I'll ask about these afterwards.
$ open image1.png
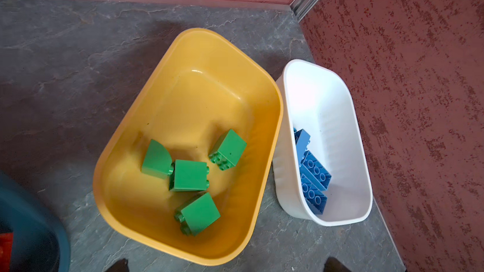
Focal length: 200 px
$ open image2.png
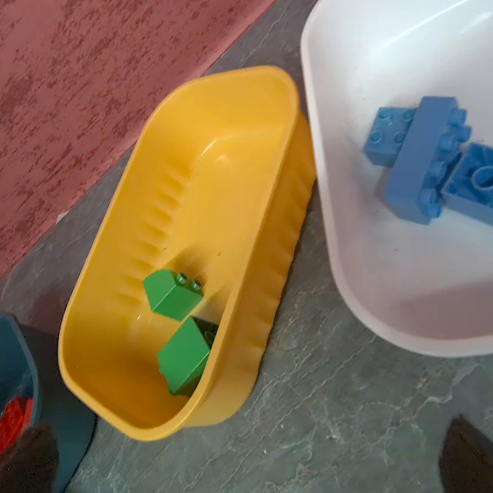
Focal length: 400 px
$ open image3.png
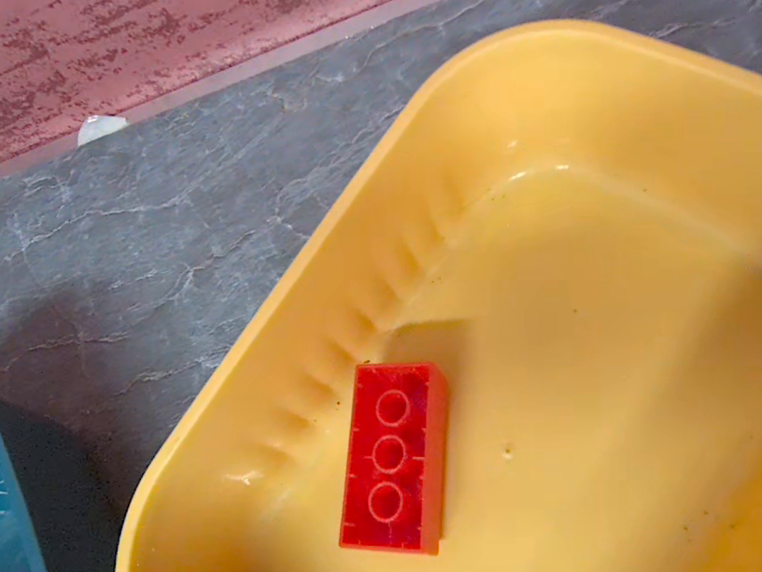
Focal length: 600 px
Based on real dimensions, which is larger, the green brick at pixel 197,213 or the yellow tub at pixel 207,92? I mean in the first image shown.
The yellow tub
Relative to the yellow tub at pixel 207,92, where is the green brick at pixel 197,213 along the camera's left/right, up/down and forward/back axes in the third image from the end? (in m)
Left 0.004 metres, down 0.151 metres, back 0.079 metres
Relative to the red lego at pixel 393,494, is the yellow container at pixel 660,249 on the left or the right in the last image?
Right
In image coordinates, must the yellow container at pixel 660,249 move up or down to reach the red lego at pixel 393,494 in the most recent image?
Down
